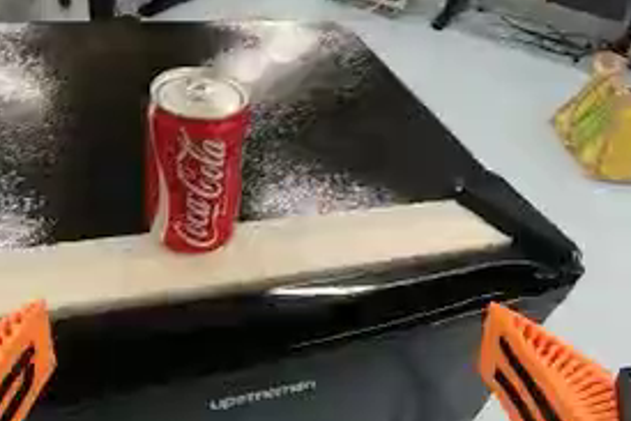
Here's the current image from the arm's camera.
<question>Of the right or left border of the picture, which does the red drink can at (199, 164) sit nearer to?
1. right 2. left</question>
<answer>2. left</answer>
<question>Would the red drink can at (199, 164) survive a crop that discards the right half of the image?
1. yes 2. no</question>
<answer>1. yes</answer>
